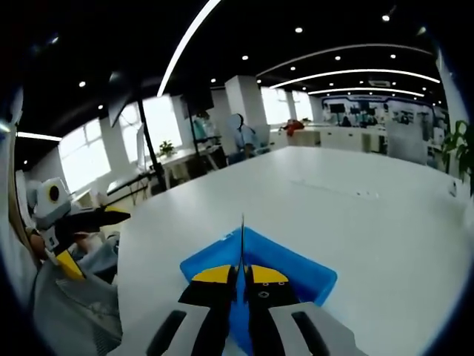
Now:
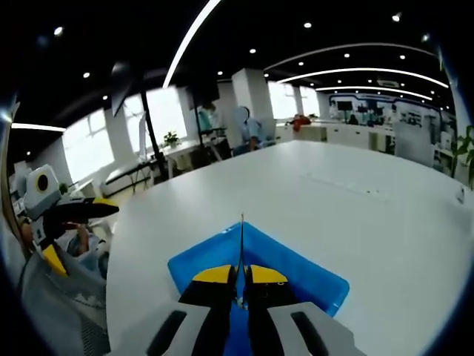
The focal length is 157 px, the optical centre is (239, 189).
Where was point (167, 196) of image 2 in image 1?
[168, 204]
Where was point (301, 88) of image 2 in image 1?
[294, 93]
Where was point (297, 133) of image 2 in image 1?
[291, 138]
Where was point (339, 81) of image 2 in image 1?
[331, 83]
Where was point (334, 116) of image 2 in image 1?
[327, 119]
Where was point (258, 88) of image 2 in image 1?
[251, 95]
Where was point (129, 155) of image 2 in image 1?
[126, 165]
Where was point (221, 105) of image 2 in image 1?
[215, 113]
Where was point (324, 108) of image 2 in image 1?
[316, 112]
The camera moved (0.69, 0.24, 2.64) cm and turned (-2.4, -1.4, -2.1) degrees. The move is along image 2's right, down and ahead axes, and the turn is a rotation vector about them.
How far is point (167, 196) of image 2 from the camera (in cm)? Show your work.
Match in image 1: (168, 204)
Lens distortion: too large to triangulate
Depth by eye: about 50.7 cm
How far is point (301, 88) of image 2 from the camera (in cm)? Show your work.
Match in image 1: (294, 93)
Lens distortion: too large to triangulate
Depth by eye: about 490.4 cm
